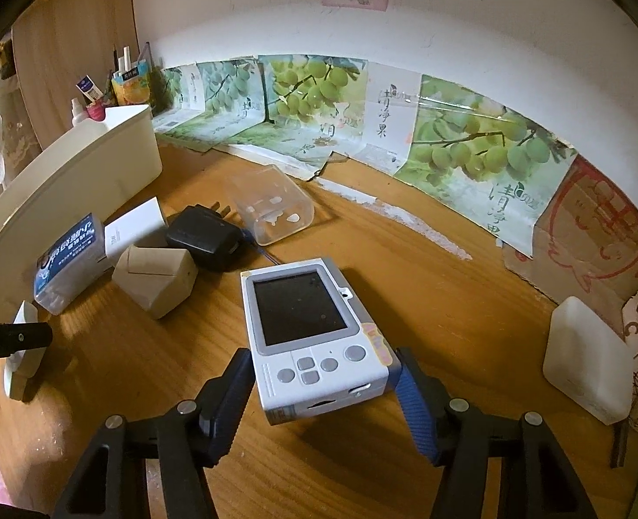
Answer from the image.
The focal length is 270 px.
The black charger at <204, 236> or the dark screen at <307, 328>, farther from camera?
the black charger
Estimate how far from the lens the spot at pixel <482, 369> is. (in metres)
0.134 metres
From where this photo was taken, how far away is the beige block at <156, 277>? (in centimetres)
14.8 centimetres
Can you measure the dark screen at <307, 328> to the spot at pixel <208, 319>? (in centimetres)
8.0 centimetres
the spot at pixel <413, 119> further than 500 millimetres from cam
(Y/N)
N
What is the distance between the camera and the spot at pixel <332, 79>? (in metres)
0.253 metres
